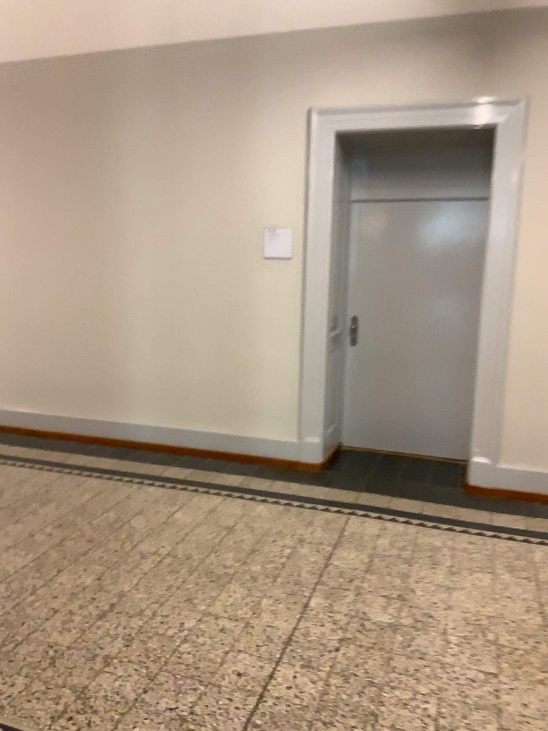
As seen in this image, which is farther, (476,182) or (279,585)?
(476,182)

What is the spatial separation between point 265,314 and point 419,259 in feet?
4.13

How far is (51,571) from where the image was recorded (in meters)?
2.93

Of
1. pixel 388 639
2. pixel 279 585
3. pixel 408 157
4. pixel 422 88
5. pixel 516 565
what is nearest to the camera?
pixel 388 639

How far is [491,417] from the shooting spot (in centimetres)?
395

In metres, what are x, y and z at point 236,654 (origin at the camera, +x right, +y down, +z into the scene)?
(-0.14, 1.14, 2.36)

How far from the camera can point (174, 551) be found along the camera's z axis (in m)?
3.15

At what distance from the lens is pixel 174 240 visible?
15.0 ft

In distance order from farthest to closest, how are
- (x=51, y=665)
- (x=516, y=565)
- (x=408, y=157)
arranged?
(x=408, y=157) > (x=516, y=565) > (x=51, y=665)

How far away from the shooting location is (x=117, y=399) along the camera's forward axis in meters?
4.95

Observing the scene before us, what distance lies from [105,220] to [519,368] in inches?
126

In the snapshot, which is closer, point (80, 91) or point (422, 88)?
point (422, 88)

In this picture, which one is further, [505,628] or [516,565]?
[516,565]

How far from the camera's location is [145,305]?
4.74 meters

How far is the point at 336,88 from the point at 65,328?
2775 millimetres

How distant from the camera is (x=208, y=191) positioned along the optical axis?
14.6 feet

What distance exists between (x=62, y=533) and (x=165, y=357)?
1.76 metres

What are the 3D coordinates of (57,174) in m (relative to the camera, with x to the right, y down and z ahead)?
(-1.70, -1.44, 4.81)

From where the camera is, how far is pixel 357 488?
4051mm

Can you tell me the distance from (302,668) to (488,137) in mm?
3663

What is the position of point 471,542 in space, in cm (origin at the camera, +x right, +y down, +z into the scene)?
(107, 100, 330)

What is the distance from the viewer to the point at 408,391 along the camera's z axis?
4.82 m

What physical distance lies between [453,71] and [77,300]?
10.5 ft
